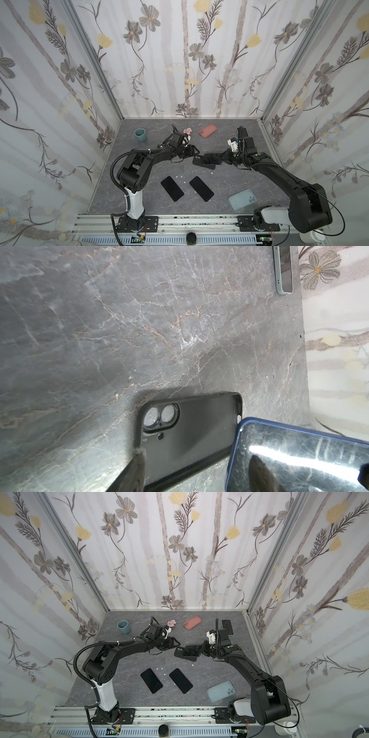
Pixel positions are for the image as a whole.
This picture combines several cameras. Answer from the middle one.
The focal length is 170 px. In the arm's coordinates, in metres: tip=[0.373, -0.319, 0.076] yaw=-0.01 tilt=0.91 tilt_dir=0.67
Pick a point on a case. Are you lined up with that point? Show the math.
Case: at (193, 433)
Going straight down, the gripper lands at: (143, 436)
Gap right in the image ~ 0.060 m
Gap up in the image ~ -0.012 m
Image right, in the arm's axes = (cos(yaw), sin(yaw)) = (cos(-0.01), sin(-0.01)) = (1.000, -0.010)
Image up, in the arm's axes = (-sin(yaw), cos(yaw)) = (0.010, 1.000)
Move = gap right * image right + gap up * image up = 0.060 * (1.000, -0.010) + (-0.012) * (0.010, 1.000) = (0.060, -0.013) m
New position = tip + move = (0.373, -0.319) + (0.060, -0.013) = (0.433, -0.332) m
Distance to move = sqrt(0.060**2 + (-0.013)**2) = 0.061 m
Lined up (within 0.02 m)? 0.061 >= 0.02, so no
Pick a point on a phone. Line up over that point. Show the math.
Phone: at (302, 459)
Going straight down, the gripper lands at: (143, 436)
Gap right in the image ~ 0.092 m
Gap up in the image ~ -0.019 m
Image right, in the arm's axes = (cos(yaw), sin(yaw)) = (cos(-0.01), sin(-0.01)) = (1.000, -0.010)
Image up, in the arm's axes = (-sin(yaw), cos(yaw)) = (0.010, 1.000)
Move = gap right * image right + gap up * image up = 0.092 * (1.000, -0.010) + (-0.019) * (0.010, 1.000) = (0.092, -0.020) m
New position = tip + move = (0.373, -0.319) + (0.092, -0.020) = (0.465, -0.339) m
Distance to move = sqrt(0.092**2 + (-0.020)**2) = 0.094 m
Lined up before the move (within 0.02 m)? 0.094 >= 0.02, so no
